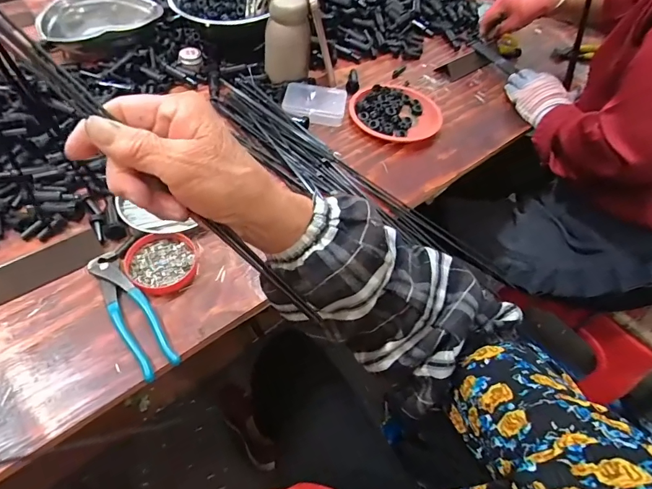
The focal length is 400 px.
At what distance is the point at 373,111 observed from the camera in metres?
0.695

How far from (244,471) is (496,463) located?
0.931 meters

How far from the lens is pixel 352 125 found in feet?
2.255

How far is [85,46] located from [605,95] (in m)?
0.892

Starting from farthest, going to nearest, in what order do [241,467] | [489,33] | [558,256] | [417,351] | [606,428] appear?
[241,467] → [489,33] → [558,256] → [417,351] → [606,428]

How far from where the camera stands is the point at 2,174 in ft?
1.697

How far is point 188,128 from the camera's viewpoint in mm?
237

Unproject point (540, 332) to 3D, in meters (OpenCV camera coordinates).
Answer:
(0.705, 0.290, 1.355)

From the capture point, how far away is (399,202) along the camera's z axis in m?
0.582

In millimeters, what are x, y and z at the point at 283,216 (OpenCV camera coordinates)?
(-28, -18, 264)

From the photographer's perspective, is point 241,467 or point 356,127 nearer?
point 356,127

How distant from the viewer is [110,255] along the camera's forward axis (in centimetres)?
47.0

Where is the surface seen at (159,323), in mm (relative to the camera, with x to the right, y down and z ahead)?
(-184, 87, 434)

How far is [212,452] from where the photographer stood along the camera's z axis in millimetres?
1080

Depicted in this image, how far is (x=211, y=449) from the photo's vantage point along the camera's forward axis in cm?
108.7

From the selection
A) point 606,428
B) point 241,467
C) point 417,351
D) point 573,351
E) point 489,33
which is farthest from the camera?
point 573,351

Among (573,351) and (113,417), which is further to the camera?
(573,351)

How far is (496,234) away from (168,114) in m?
0.752

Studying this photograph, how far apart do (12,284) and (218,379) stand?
832 mm

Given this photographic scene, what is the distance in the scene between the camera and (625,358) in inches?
33.86

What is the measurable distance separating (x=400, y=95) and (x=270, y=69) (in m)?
0.243

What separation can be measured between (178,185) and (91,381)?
289mm

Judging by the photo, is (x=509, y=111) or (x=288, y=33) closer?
(x=288, y=33)
